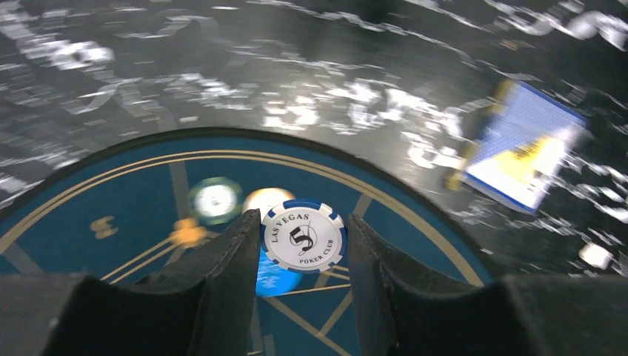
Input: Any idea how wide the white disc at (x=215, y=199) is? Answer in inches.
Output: ~2in.
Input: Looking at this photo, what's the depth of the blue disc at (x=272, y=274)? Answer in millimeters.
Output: ~272mm.
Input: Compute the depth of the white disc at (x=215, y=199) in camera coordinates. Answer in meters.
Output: ~0.28m.
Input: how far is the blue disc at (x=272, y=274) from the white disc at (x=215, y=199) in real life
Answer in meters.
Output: ~0.08m.
